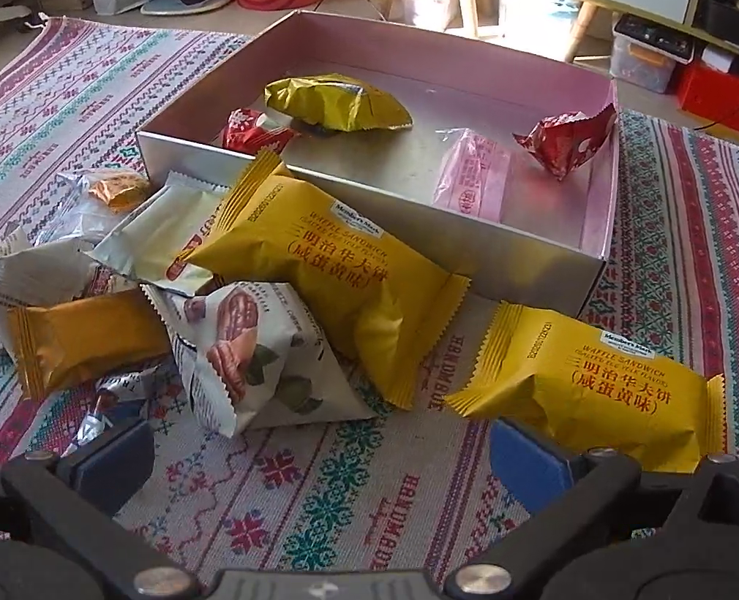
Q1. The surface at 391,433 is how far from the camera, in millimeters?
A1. 216

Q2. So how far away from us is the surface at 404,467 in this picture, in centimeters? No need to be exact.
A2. 21

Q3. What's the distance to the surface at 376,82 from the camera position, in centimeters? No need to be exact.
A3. 39

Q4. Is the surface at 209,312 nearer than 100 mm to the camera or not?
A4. Nope.

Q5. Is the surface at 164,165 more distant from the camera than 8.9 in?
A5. Yep.

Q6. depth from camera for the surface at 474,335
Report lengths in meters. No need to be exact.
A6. 0.25

